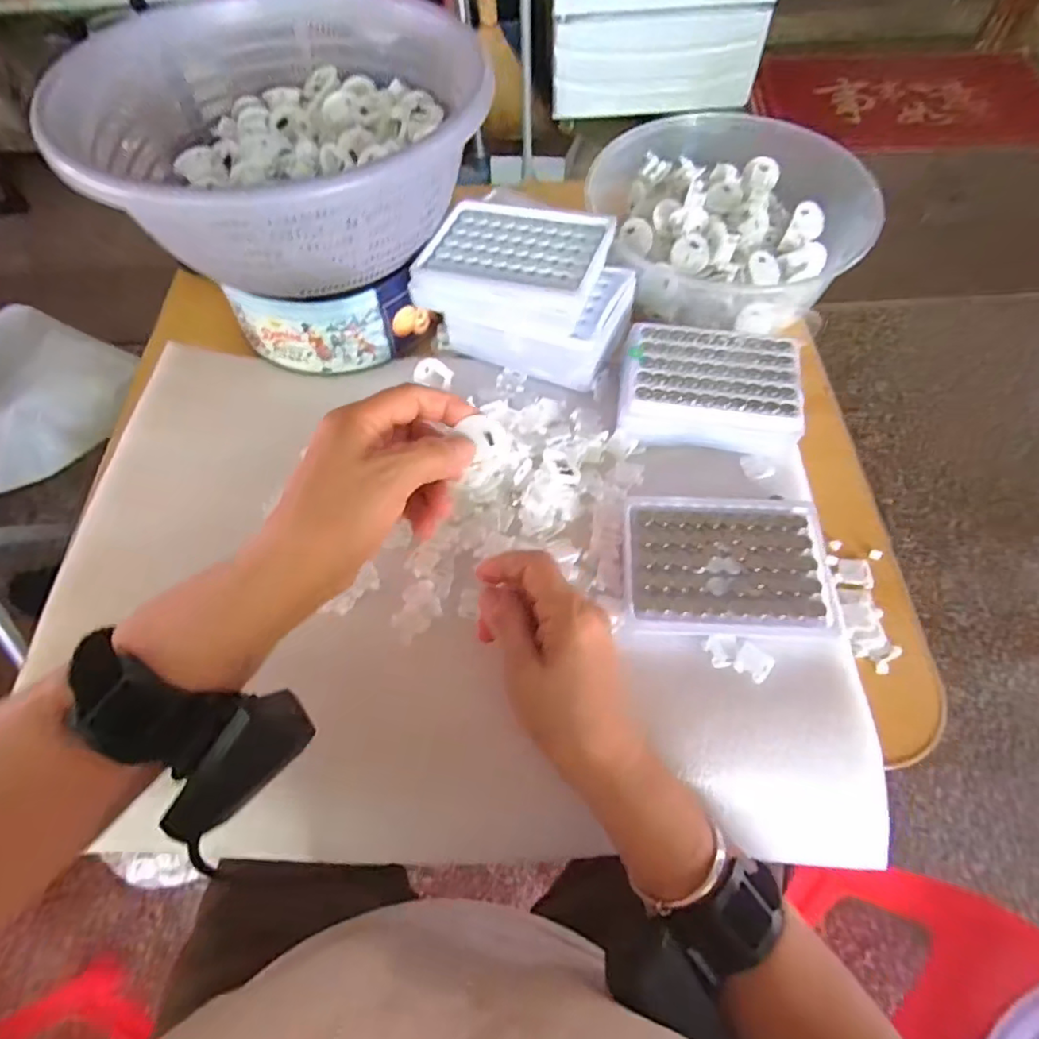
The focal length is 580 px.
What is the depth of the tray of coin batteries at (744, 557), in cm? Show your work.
Edges: (624, 568), (827, 568)
Actual size ≈ 13.5 cm
Size in the image = 827 - 624 = 203 px
Depth = focal length × actual size / size in the image = 580 × 13.5 / 203 = 38.6 cm
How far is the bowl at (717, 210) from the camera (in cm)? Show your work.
Edges: (586, 208), (886, 210)
Actual size ≈ 26.9 cm
Size in the image = √((886 - 586)² + (210 - 208)²) = 300 px
Depth = focal length × actual size / size in the image = 580 × 26.9 / 300 = 52.0 cm
